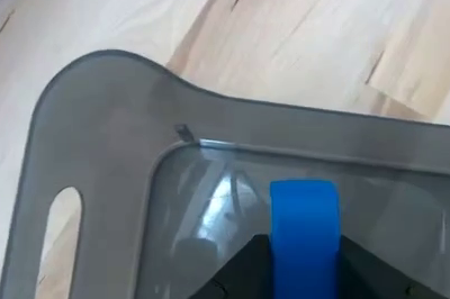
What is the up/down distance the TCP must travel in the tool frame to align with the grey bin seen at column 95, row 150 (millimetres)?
27 mm up
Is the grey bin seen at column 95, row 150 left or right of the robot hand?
left
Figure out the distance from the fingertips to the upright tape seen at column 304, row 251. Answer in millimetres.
about 16 mm
